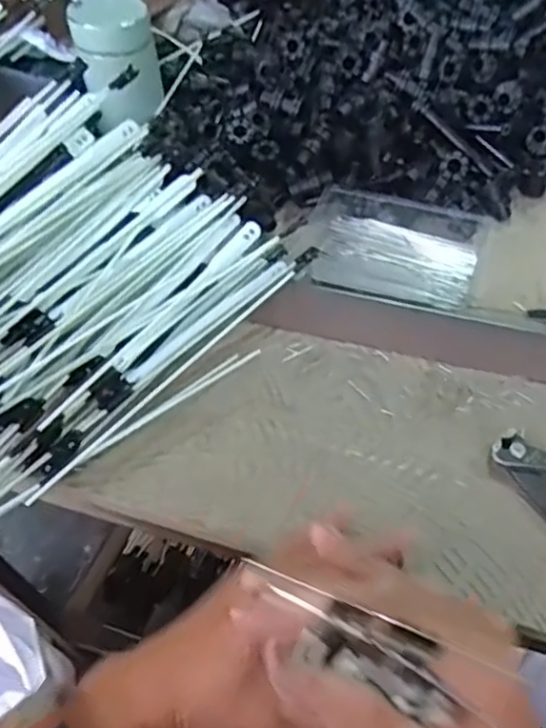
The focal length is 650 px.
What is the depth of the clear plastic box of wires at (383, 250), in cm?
53.3
